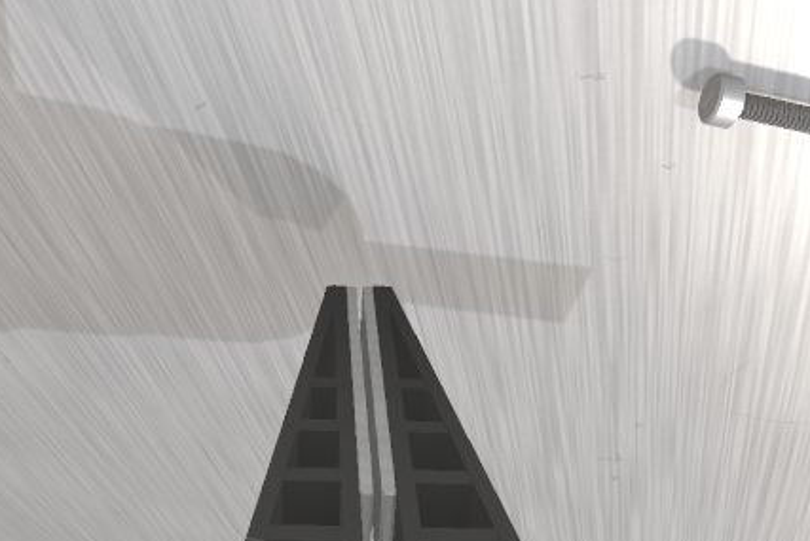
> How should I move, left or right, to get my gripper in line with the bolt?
right
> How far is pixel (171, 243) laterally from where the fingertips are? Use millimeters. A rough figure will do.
left 29
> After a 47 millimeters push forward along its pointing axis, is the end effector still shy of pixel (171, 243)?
no
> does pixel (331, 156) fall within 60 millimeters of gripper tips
yes
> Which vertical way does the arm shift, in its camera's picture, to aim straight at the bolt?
up
